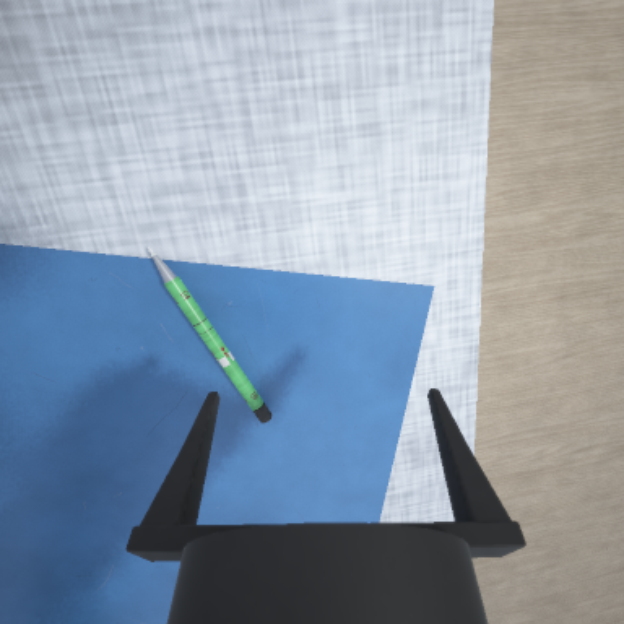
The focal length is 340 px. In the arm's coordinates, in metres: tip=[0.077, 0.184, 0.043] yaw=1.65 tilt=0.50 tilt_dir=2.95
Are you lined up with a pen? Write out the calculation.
Pen: at (212, 338)
Going straight down, the gripper lands at: (304, 324)
Error right in the image ≈ -0.052 m
Error up in the image ≈ -0.002 m
Image right, in the arm's axes = (cos(yaw), sin(yaw)) = (cos(1.65), sin(1.65)) = (-0.079, 0.997)
Image up, in the arm's axes = (-sin(yaw), cos(yaw)) = (-0.997, -0.079)
Move = error right × image right + error up × image up = -0.052 × (-0.079, 0.997) + (-0.002) × (-0.997, -0.079) = (0.006, -0.052) m
Goal = tip + move = (0.077, 0.184) + (0.006, -0.052) = (0.083, 0.132) m
Length of the move = √(0.006² + (-0.052)²) = 0.052 m
Lined up (within 0.02 m)? 0.052 ≥ 0.02, so no
